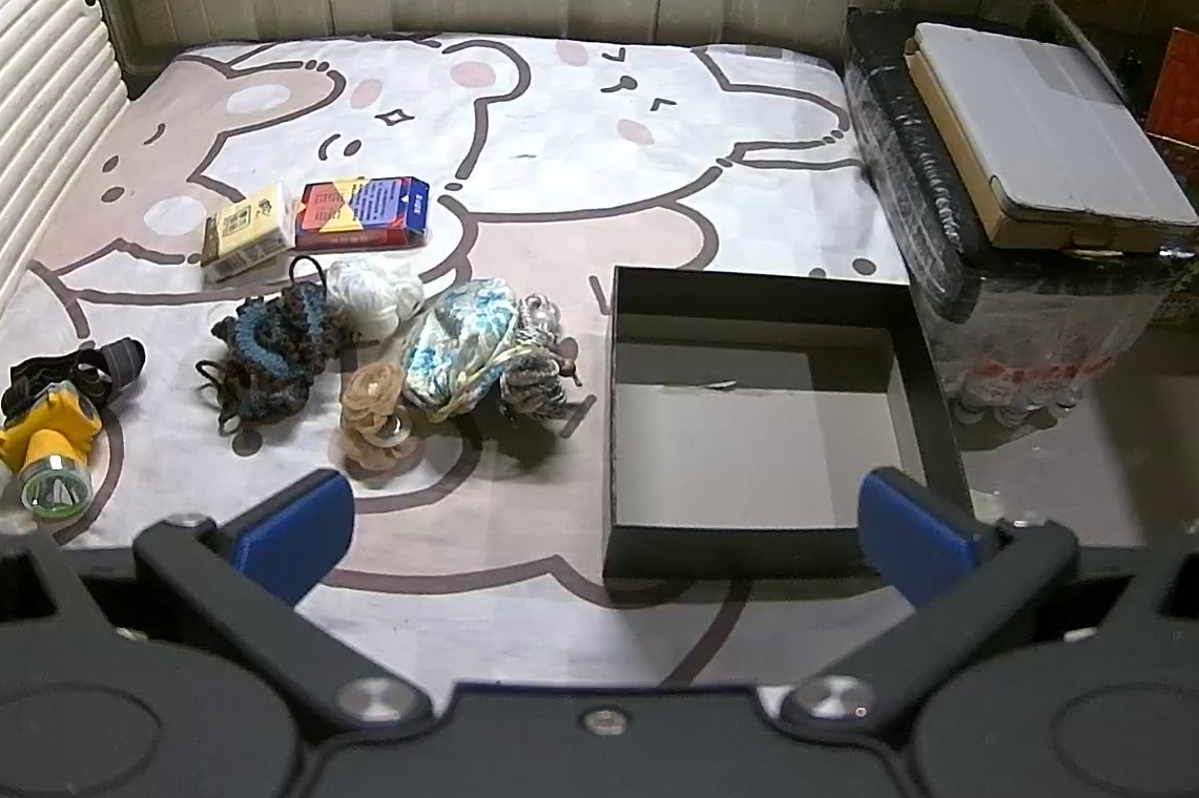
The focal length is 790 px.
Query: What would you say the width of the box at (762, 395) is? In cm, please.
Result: Approximately 20.8 cm.
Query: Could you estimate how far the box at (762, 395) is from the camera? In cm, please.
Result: Its depth is about 50.2 cm.
